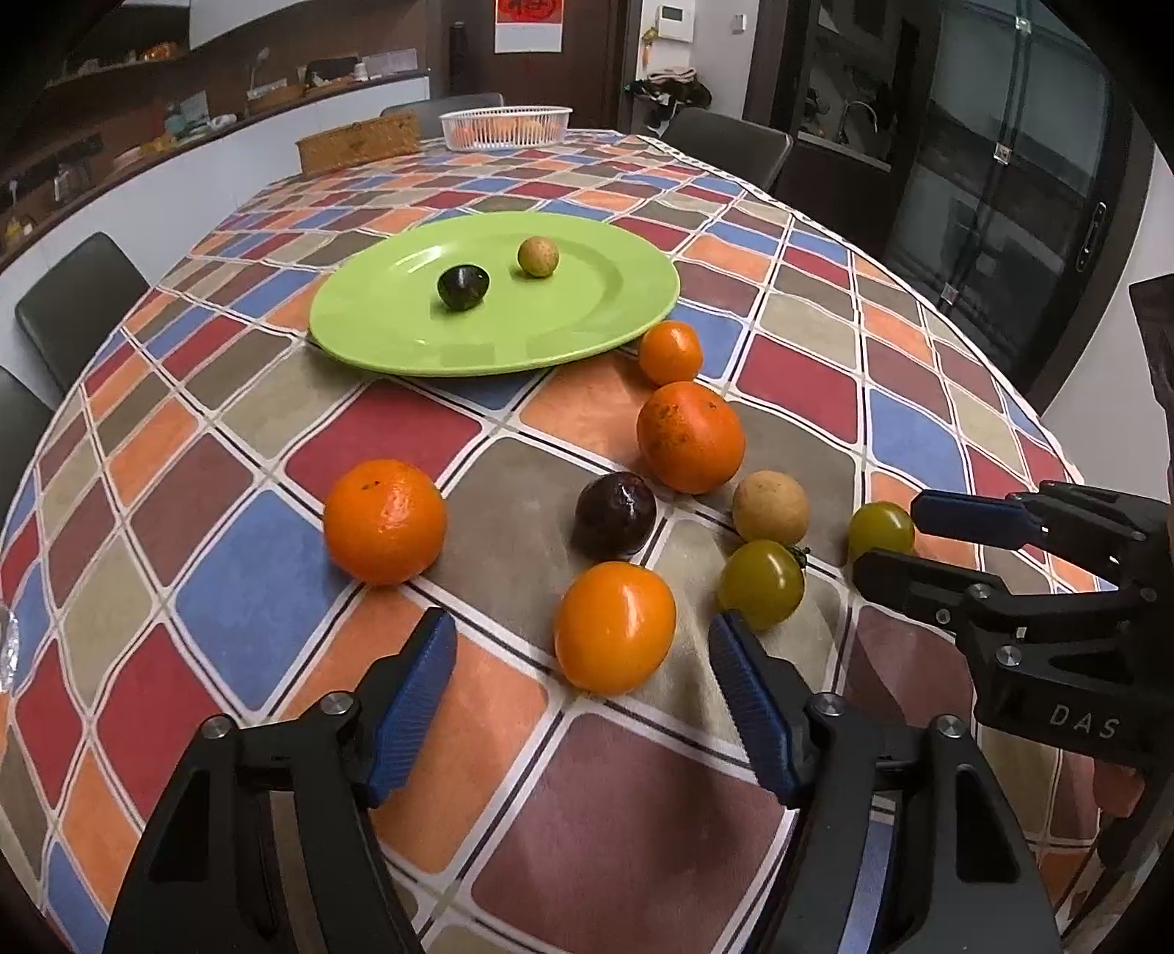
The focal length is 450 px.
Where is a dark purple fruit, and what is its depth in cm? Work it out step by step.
Pixel: (617, 508)
Endpoints: (575, 511), (654, 521)
Span in pixels = sqrt((654 - 575)^2 + (521 - 511)^2) = 80 px
Real span ≈ 2.5 cm
Distance from the camera = focal length * real span / span in pixels = 450 * 2.5 / 80 = 14.1 cm
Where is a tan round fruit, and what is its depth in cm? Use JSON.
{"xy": [772, 508], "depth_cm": 13.7}
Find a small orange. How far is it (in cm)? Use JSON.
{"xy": [385, 518], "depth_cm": 11.8}
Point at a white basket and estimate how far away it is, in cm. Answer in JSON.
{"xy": [503, 127], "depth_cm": 59.9}
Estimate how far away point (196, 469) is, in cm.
16.2
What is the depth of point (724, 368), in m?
0.217
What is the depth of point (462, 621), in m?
0.132
